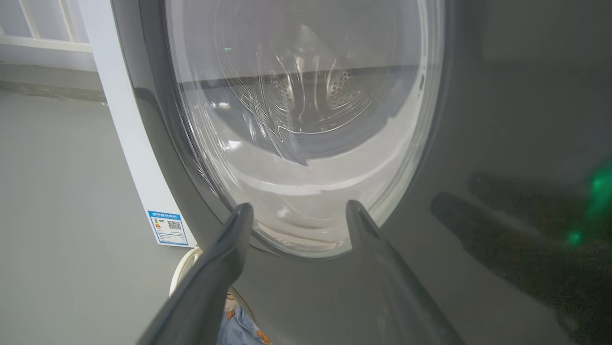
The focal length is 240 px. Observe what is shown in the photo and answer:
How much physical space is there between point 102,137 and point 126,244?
1.732 ft

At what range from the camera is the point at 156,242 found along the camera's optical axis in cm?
54.9

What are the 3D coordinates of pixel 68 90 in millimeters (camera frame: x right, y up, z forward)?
(-1015, 331, 952)

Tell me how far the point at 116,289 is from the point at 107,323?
64 mm

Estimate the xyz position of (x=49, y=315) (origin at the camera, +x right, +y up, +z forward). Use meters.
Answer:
(-0.469, -0.268, 0.394)

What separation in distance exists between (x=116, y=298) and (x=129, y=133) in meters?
0.328

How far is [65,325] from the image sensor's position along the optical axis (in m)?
0.389

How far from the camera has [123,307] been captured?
0.430m

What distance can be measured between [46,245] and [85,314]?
215 mm

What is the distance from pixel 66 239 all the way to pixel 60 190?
0.638 ft

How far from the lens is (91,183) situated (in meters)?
0.656

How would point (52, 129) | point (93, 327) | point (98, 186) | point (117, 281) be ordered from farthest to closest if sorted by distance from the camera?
point (52, 129) > point (98, 186) > point (117, 281) > point (93, 327)

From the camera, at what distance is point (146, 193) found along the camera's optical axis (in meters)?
0.440

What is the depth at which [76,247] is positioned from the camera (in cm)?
50.3

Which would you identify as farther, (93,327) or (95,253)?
(95,253)

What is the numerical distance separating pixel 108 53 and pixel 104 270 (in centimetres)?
43.9

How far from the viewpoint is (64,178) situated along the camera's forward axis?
0.653 metres

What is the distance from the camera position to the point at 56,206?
1.885 feet

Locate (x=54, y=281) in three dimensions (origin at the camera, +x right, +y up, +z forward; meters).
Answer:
(-0.503, -0.227, 0.440)

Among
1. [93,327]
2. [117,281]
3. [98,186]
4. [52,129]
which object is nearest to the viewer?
[93,327]

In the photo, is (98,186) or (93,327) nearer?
(93,327)

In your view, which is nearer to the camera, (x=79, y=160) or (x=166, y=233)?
(x=166, y=233)

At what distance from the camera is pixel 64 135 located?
2.638ft
